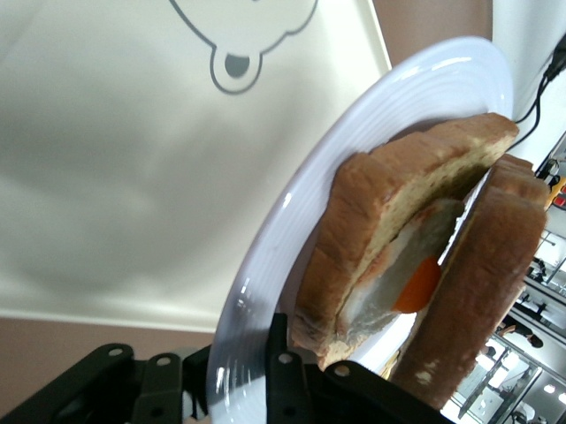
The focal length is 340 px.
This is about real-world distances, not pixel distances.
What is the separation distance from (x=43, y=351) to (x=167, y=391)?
6.11 inches

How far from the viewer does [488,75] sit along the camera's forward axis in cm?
15.4

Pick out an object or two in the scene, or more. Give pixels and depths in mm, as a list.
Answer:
- egg toast [401, 283]: 148 mm

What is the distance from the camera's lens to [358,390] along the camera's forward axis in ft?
0.325

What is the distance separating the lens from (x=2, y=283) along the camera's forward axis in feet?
0.539

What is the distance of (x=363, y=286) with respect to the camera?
0.447 ft

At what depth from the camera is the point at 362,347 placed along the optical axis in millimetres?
221

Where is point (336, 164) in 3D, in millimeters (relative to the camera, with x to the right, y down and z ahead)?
(17, -17, 115)

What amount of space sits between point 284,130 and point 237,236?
8.9 cm

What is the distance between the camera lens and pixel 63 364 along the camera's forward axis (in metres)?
0.217

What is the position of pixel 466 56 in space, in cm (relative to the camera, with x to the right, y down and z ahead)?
(7.1, -6.3, 13.4)

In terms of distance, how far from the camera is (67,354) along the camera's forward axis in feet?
0.707

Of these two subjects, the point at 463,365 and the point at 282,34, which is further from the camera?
the point at 282,34

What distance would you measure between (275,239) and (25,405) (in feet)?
0.257

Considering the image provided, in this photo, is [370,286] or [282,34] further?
[282,34]

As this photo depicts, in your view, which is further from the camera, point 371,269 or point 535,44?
point 535,44

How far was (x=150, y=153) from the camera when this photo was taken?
0.185 metres

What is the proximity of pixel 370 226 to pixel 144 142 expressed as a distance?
0.130 m
